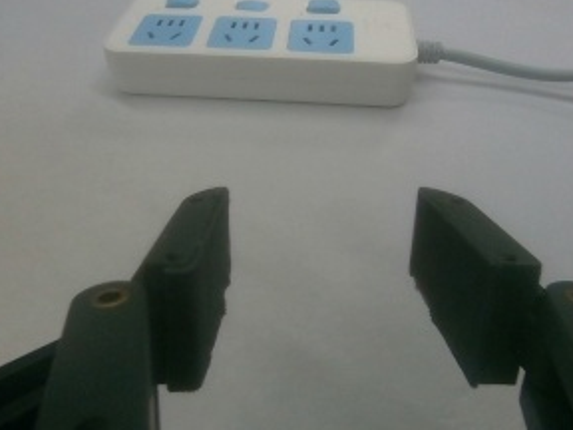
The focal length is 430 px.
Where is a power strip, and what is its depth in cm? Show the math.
Position in the image: (283, 48)
Opposite edges: (108, 39), (416, 54)
Size in pixels = sqrt((416 - 108)^2 + (54 - 39)^2) = 308 px
Real size ≈ 16.3 cm
Distance = focal length * real size / size in pixels = 430 * 16.3 / 308 = 22.8 cm
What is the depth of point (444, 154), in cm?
21.6
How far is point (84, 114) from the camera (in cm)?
23.5
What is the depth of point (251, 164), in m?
0.211
